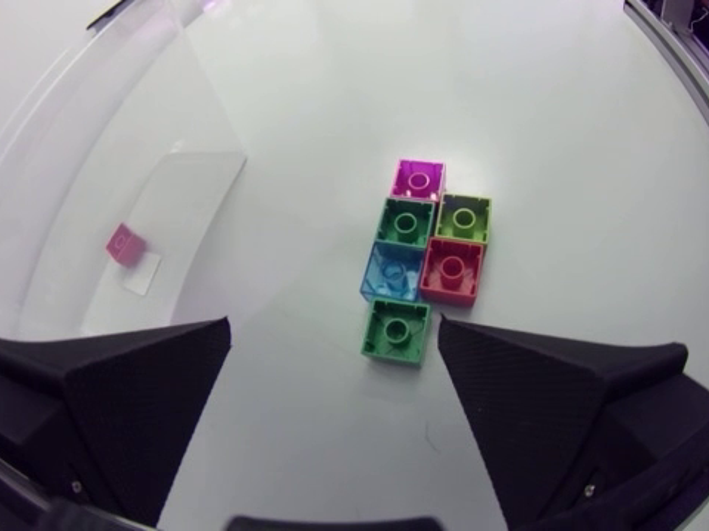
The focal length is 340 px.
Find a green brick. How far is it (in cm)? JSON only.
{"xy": [398, 322], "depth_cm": 17.2}
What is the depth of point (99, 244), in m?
0.167
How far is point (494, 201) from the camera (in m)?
0.208
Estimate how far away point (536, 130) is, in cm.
22.3
